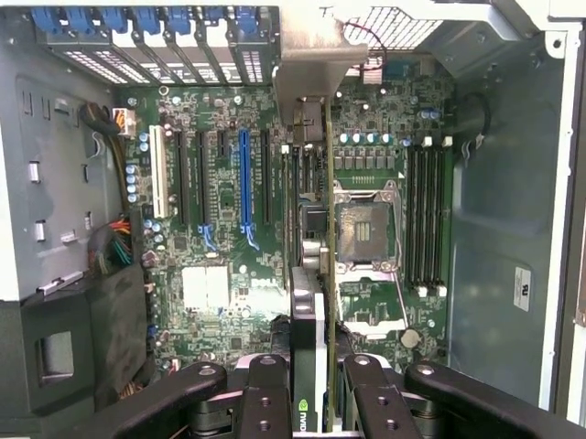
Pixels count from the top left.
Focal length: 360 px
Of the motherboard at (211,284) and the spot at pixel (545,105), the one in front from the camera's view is the spot at pixel (545,105).
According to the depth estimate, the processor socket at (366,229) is 0.361 meters from the camera.
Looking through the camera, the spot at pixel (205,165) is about 0.347 meters away.
